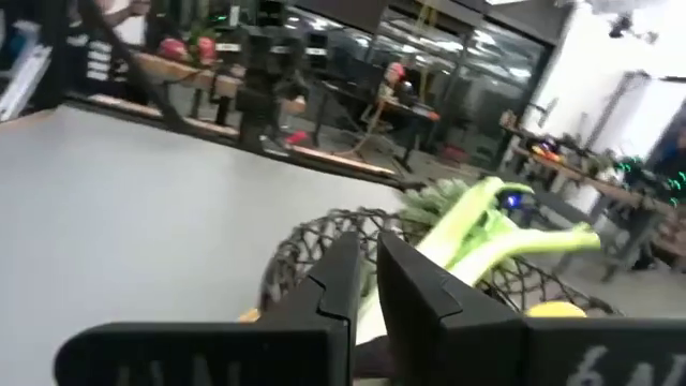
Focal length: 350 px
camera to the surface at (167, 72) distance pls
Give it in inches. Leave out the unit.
62.0
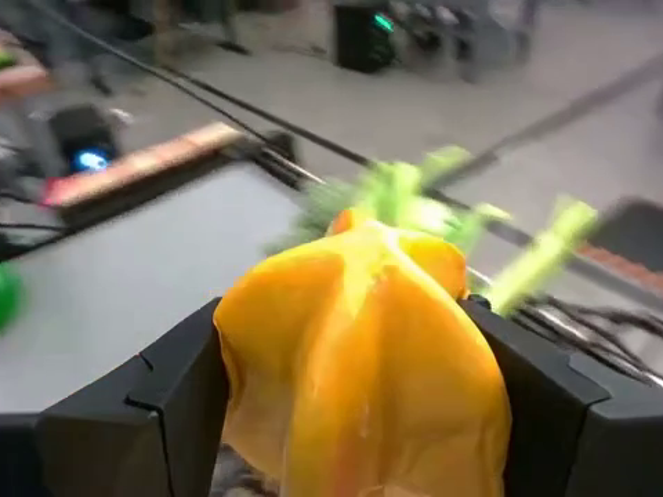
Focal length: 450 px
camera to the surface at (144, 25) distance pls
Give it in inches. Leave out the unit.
157.0
